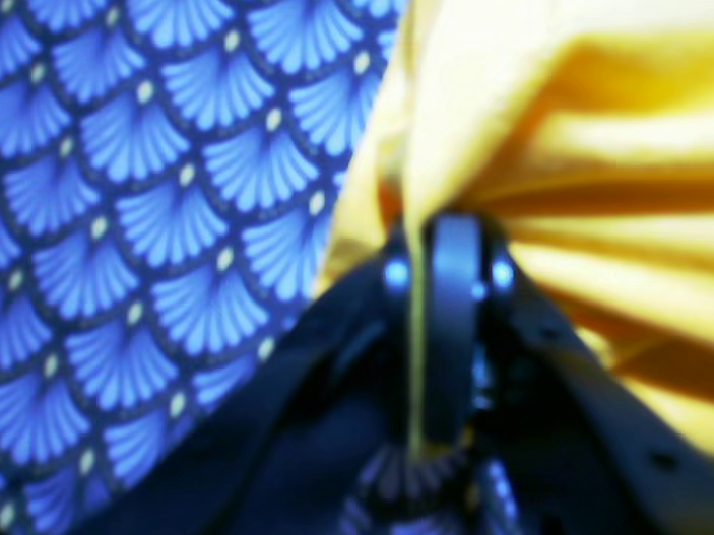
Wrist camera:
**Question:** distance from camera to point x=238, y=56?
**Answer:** approximately 159 millimeters

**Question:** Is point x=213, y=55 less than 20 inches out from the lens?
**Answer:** yes

